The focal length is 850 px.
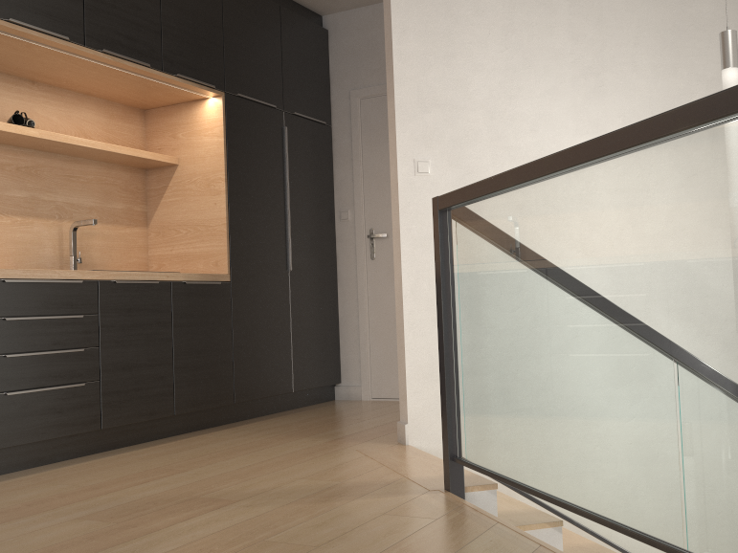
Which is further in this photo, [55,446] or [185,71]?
[185,71]

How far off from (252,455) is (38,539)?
1.35m

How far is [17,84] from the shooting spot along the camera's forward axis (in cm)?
432

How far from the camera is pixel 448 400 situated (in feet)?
9.43

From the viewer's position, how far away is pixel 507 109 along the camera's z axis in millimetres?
4071

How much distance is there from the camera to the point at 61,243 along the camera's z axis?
452 centimetres

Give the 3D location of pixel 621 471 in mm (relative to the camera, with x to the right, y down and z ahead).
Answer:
(570, 439, 1923)

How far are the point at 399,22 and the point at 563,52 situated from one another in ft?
2.80

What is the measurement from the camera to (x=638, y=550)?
3.08 m

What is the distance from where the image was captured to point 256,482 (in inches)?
124

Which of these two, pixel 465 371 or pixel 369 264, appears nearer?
pixel 465 371

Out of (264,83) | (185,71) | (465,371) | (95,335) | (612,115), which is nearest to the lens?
(465,371)

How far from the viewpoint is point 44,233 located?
442cm

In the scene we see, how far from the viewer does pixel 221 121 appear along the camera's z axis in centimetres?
485

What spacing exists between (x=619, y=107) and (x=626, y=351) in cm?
266

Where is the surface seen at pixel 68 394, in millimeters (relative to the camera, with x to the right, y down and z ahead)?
(-1331, 523, 3764)

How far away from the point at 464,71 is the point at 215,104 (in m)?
1.59

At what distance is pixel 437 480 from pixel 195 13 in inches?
117

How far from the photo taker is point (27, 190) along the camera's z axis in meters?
4.34

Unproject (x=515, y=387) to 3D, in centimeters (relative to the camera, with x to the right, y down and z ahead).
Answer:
(42, 32, 242)

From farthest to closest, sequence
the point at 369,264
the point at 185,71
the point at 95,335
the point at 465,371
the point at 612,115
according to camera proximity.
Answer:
1. the point at 369,264
2. the point at 185,71
3. the point at 612,115
4. the point at 95,335
5. the point at 465,371

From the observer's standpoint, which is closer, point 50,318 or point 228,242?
point 50,318

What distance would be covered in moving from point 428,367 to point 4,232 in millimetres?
2201
